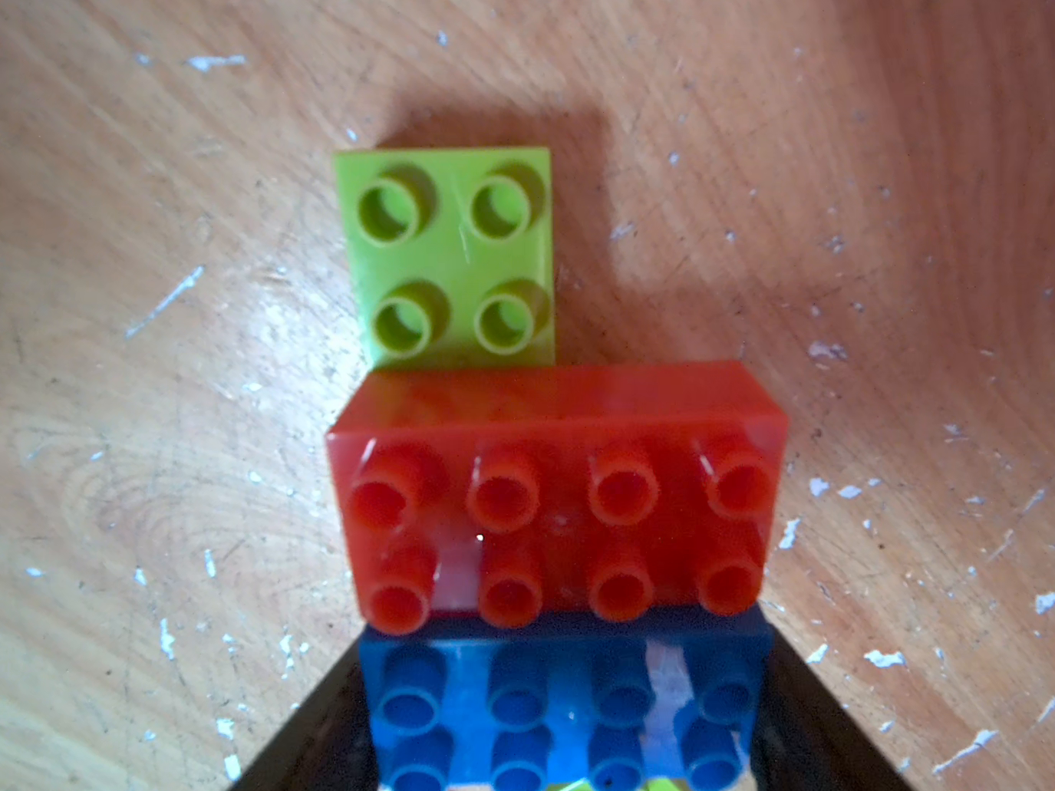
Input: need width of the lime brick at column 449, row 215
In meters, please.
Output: 0.031
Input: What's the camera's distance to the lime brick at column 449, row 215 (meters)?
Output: 0.079
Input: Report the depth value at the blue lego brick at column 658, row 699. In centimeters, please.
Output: 7.9
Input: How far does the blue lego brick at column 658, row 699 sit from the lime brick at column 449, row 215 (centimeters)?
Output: 7.6
